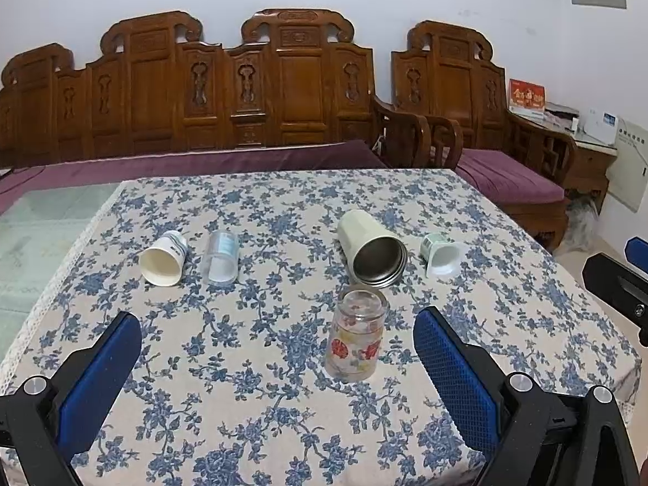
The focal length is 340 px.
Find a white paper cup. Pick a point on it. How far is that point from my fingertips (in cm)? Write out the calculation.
Where the fingertips would meet: pixel (277, 304), depth ≈ 13.1 cm
White paper cup: pixel (161, 264), depth ≈ 50.2 cm
Forward = object depth - fingertip depth = 50.2 - 13.1 = 37.1 cm
Right of the fingertips ≈ -18.2 cm
Down from the fingertips ≈ 3.9 cm
Straight-line distance = sqrt(forward^2 + right^2 + down^2) = sqrt(37.1^2 + (-18.2)^2 + 3.9^2) = 41.5 cm
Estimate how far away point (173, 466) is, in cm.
25.9
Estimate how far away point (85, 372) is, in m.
0.073
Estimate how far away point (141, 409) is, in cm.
31.6
